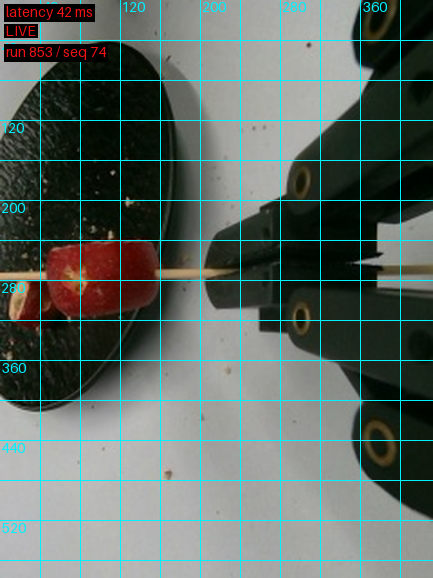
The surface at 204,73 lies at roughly 19.8 cm from the camera.
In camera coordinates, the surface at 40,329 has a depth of 23.2 cm.
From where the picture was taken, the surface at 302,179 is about 7.2 cm away.
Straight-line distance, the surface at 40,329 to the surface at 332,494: 18.4 cm.
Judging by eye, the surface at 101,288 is 8.2 cm from the camera.
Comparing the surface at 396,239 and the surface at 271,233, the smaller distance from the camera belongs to the surface at 271,233.
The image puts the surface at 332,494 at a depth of 12.5 cm.
